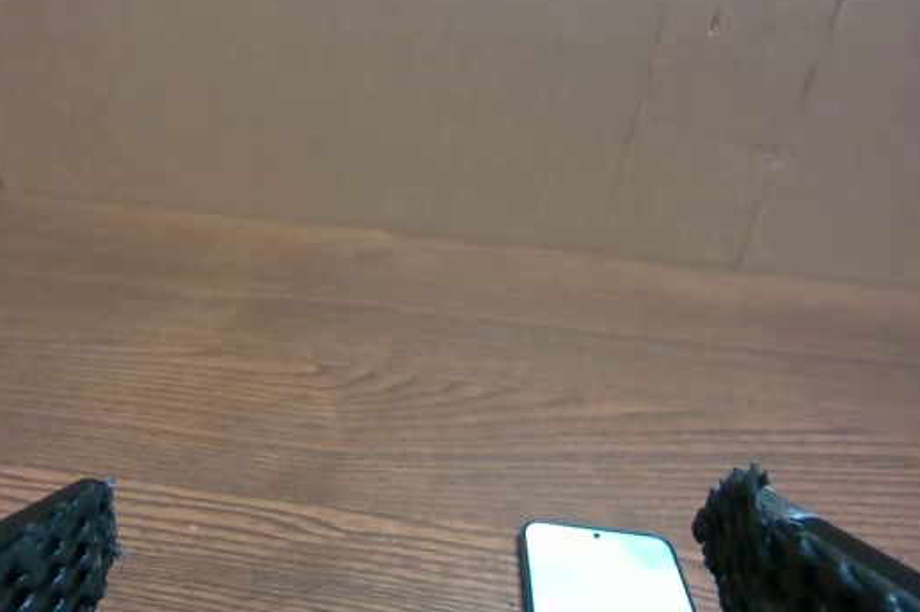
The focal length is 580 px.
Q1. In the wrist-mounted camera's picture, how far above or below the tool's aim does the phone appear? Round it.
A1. 6 inches down

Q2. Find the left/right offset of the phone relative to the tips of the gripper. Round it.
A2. 4 inches right

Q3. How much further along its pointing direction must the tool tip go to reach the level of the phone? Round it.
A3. about 4 inches

